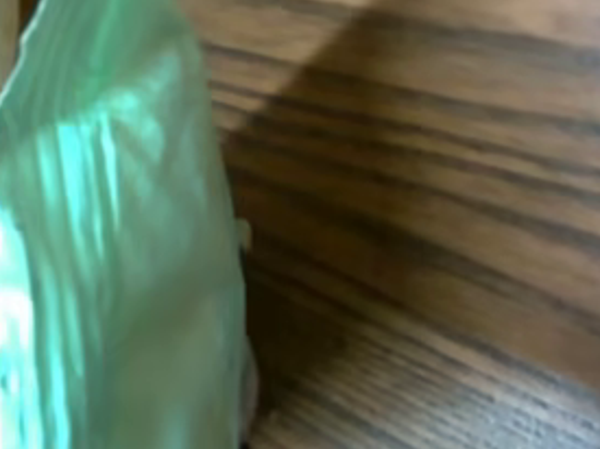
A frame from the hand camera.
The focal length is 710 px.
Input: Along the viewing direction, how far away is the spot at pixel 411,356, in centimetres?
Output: Maybe 11.5 cm.
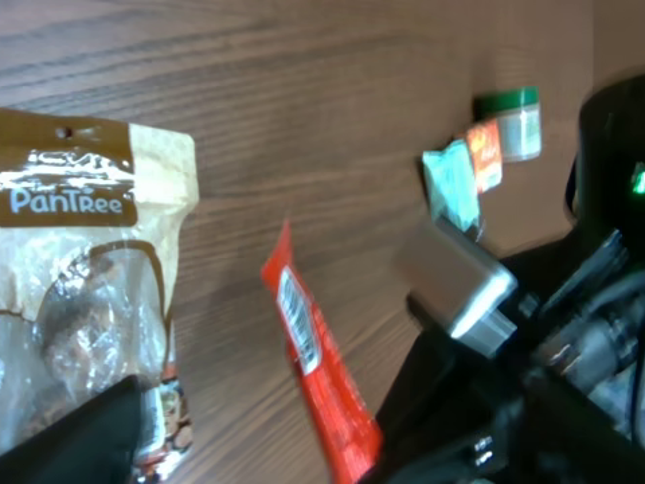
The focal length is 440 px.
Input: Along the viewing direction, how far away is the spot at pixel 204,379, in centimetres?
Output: Maybe 32.1 cm.
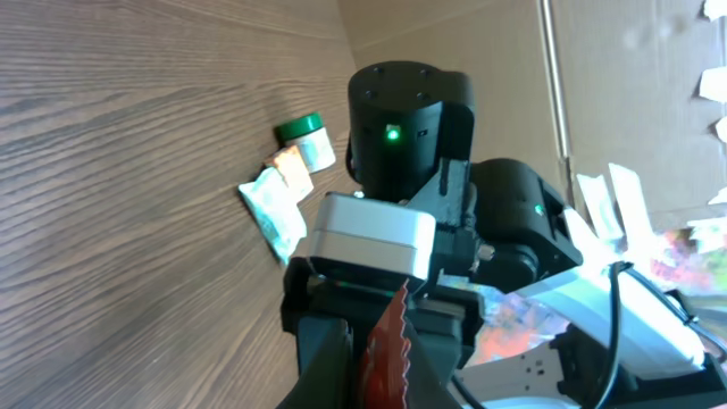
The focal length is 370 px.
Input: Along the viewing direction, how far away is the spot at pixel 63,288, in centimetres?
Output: Maybe 27.3 cm.
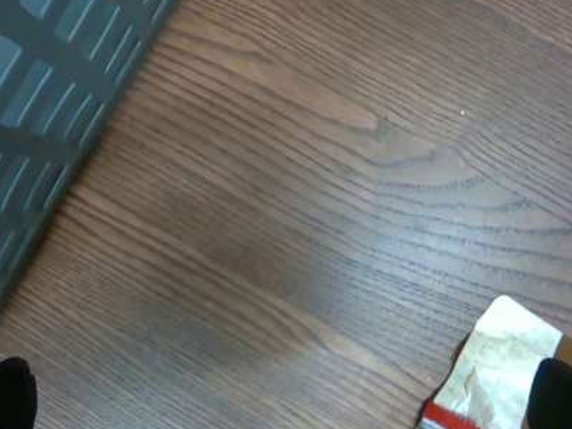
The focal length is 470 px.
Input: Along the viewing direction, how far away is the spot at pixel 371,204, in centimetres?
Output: Maybe 28.2 cm.
